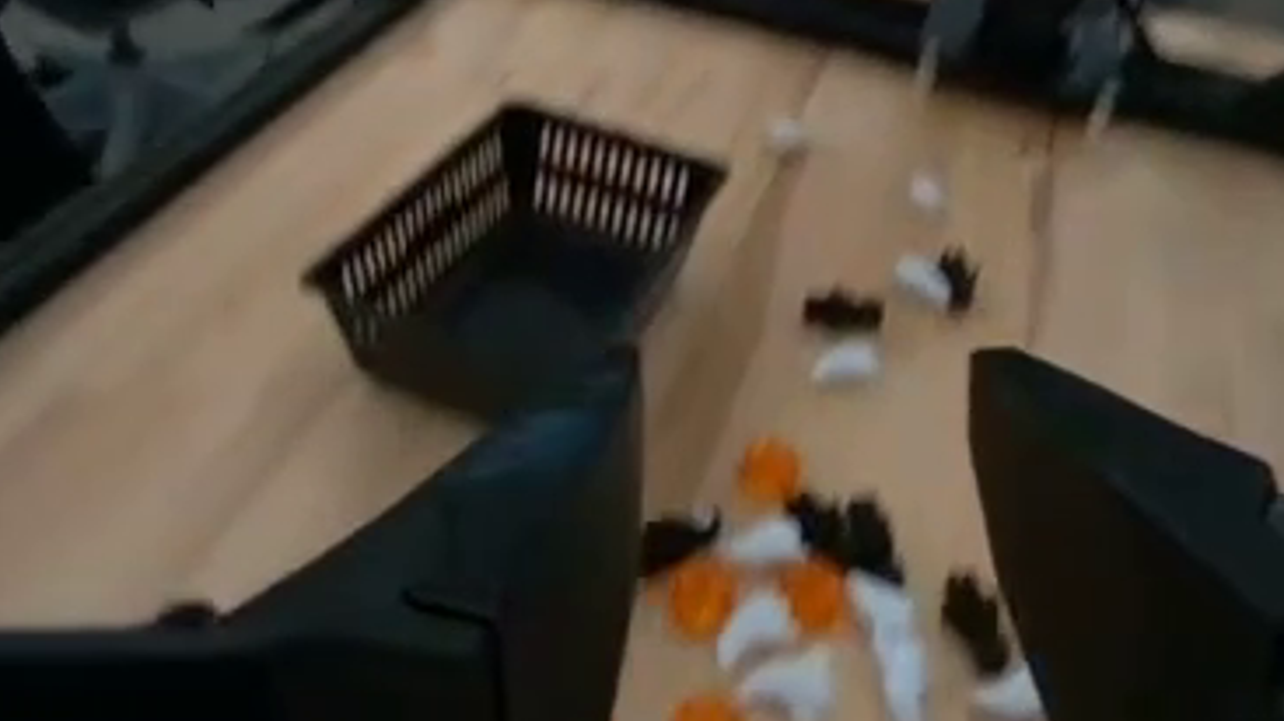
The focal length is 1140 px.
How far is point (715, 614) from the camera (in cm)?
37.5
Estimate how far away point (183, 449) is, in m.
0.406
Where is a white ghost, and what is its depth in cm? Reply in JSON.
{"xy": [792, 687], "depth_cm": 35.5}
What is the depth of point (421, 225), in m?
0.470
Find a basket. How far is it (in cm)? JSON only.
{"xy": [502, 274], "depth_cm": 50.7}
